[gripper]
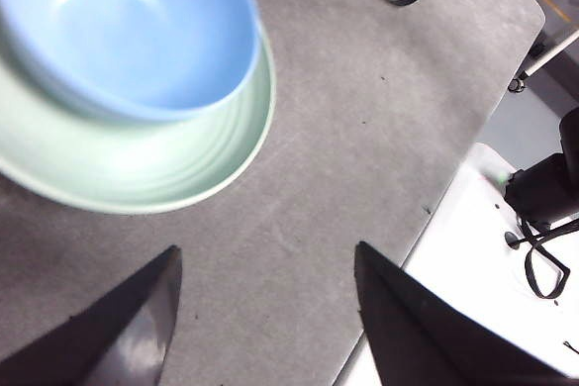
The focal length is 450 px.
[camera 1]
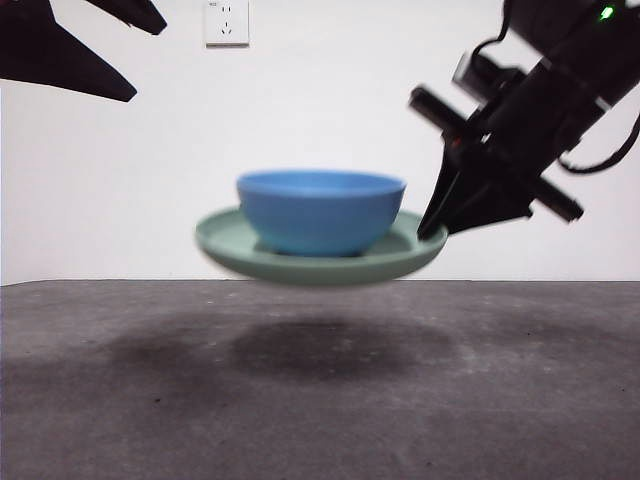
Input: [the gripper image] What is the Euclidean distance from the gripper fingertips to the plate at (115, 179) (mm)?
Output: 186
